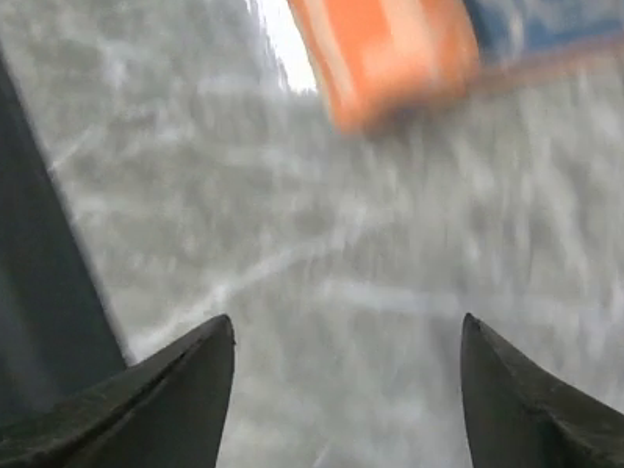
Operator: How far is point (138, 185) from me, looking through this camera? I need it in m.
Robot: About 0.277 meters from the camera.
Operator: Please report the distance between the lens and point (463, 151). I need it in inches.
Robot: 9.3 inches from the camera.
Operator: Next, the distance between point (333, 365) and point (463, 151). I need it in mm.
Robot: I'd say 108 millimeters.
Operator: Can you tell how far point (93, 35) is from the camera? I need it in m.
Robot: Close to 0.269 meters.
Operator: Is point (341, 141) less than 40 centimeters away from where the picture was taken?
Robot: yes
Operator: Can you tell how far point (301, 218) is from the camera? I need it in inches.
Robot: Around 10.2 inches.
